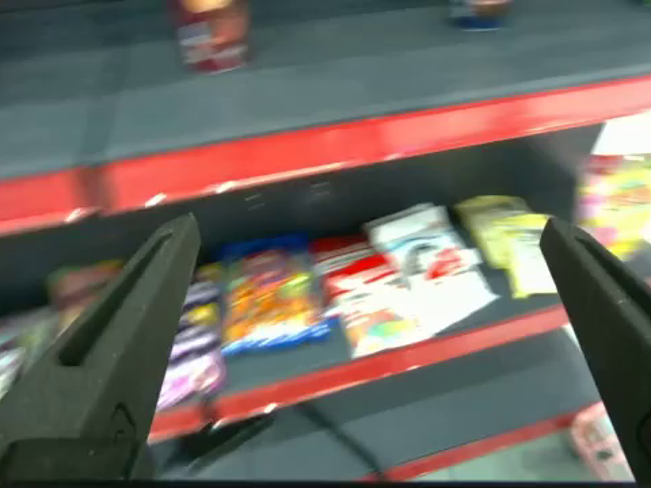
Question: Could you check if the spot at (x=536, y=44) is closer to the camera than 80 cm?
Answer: yes

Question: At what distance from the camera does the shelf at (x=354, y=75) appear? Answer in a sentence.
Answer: The z-distance from the camera to the shelf at (x=354, y=75) is 48.8 cm.

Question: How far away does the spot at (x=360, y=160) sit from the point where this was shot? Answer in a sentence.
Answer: Measured from the camera, the spot at (x=360, y=160) is 41.8 cm away.

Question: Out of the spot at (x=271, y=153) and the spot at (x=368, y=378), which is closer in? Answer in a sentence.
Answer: In the comparison between the spot at (x=271, y=153) and the spot at (x=368, y=378), the closer to the camera is the spot at (x=271, y=153).

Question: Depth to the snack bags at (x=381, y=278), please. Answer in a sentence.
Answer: The estimated depth of the snack bags at (x=381, y=278) from the camera is 74.4 cm.

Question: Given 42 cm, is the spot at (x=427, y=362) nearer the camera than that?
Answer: no

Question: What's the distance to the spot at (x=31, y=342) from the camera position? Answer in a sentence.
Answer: The spot at (x=31, y=342) is at a depth of 74.1 cm.

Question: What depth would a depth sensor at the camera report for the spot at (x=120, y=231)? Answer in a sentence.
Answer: Along the camera's viewing axis, the spot at (x=120, y=231) is 77.7 cm out.

